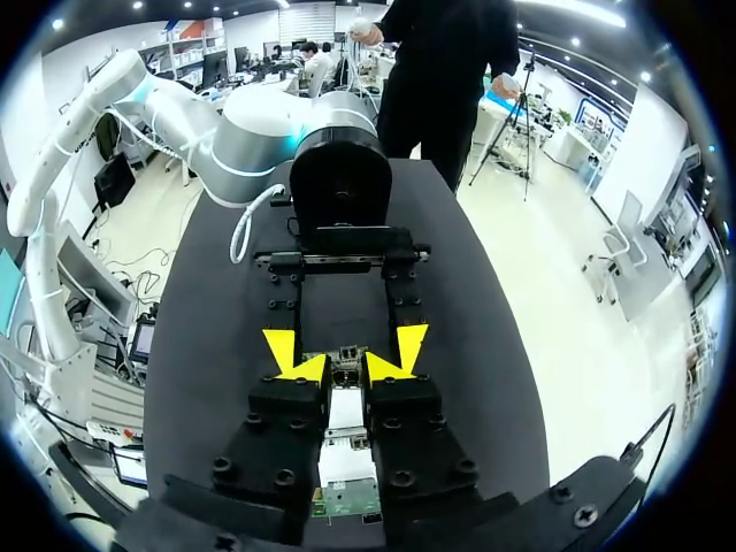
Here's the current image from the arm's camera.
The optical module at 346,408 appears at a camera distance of 0.29 m.
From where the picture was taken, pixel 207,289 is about 0.39 m away.
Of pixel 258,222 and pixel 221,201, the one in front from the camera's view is pixel 221,201.
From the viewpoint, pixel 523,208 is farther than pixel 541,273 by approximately 0.44 m.
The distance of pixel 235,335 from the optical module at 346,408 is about 0.21 m.
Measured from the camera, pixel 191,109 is 0.25 m away.
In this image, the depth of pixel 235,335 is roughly 0.35 m.
